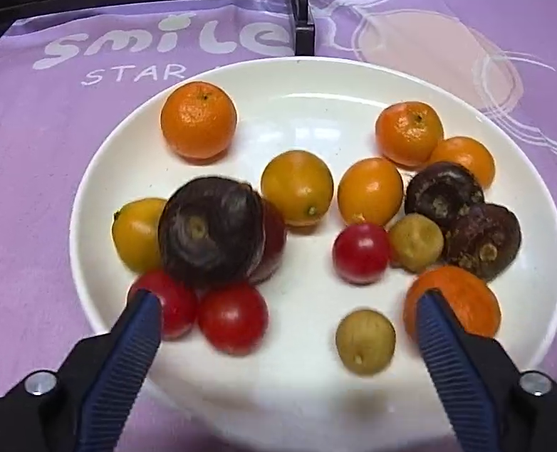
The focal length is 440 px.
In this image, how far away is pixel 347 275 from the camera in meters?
0.201

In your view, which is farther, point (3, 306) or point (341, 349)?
point (3, 306)

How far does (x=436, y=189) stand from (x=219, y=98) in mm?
132

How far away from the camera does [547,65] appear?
35.4cm

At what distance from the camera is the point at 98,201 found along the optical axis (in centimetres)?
21.3

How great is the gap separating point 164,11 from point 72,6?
3.91 inches

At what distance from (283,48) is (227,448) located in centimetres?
31.4

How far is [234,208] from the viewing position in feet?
0.538

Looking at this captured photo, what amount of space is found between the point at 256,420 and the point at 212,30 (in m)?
0.332

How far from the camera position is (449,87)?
0.326 metres

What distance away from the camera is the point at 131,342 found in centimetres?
9.7

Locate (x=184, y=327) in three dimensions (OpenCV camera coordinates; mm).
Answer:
(-39, 43, 178)

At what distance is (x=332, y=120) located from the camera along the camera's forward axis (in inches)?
11.18

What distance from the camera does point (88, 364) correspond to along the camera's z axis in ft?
0.280

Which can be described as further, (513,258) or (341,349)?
(513,258)

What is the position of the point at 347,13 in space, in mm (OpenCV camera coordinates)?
(70, -214, 403)

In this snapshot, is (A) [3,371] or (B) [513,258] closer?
(A) [3,371]
